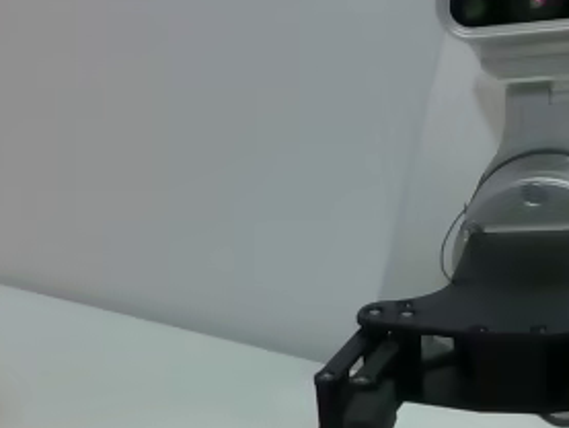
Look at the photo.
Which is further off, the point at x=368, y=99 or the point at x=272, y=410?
The point at x=368, y=99.
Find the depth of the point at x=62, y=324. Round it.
Approximately 82 centimeters.
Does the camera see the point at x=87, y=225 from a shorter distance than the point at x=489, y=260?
No.
